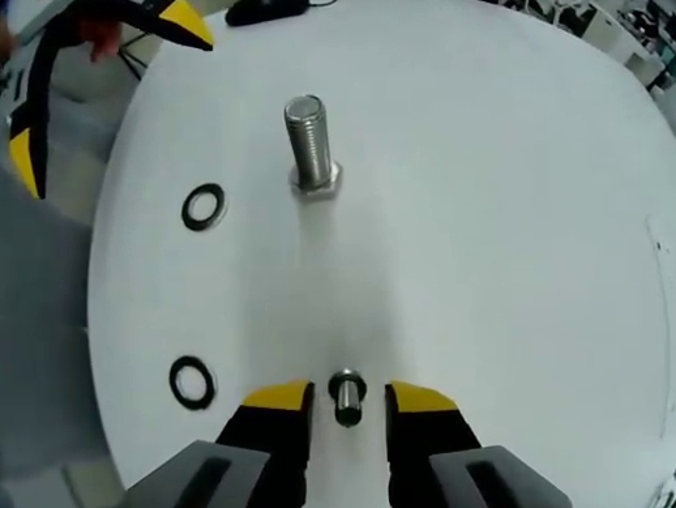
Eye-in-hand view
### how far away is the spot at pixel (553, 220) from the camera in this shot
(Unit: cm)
16.4 cm

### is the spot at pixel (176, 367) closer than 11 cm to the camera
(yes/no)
no

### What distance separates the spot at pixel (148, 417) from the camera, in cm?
13.2 cm

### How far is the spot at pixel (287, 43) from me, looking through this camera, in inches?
9.1 in

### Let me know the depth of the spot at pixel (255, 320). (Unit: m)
0.151 m

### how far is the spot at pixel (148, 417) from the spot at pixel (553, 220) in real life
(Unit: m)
0.329 m

